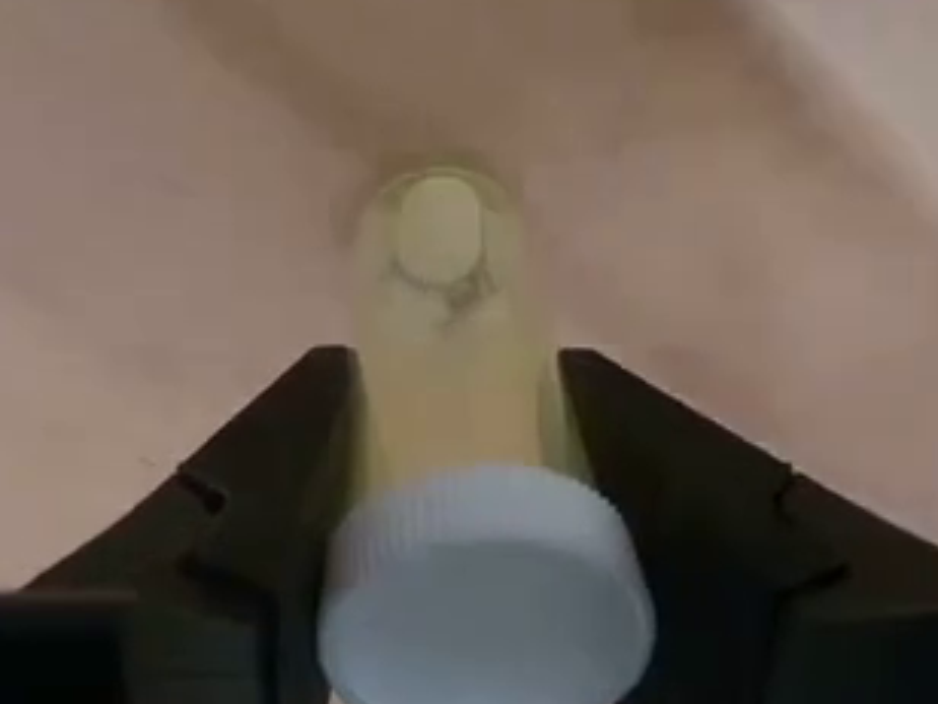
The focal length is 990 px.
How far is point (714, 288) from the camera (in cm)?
12.6
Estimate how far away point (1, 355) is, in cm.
13.7
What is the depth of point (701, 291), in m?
0.126
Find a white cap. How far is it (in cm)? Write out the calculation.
Position in the image: (488, 617)
Endpoints: (324, 606), (650, 606)
Size in the image = 650 - 324 = 326 px
Physical size: about 2.4 cm
Distance from the camera = focal length * physical size / size in the image = 990 * 2.4 / 326 = 7.3 cm
